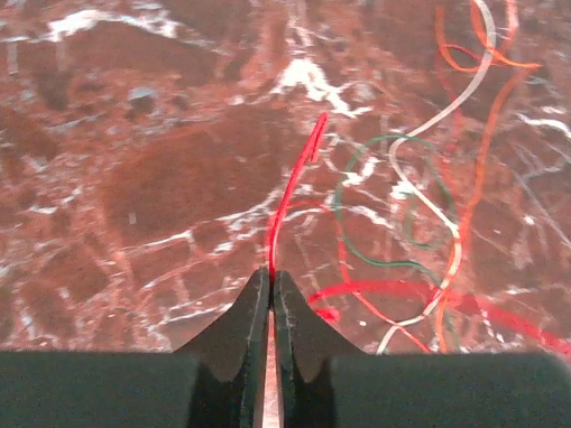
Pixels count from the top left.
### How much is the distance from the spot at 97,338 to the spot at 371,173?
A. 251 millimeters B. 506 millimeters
A

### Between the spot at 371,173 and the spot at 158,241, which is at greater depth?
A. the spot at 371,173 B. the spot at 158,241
A

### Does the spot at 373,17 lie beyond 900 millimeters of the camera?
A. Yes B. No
B

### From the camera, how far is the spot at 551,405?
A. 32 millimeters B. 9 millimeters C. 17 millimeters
A

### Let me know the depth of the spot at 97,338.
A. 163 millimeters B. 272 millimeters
B

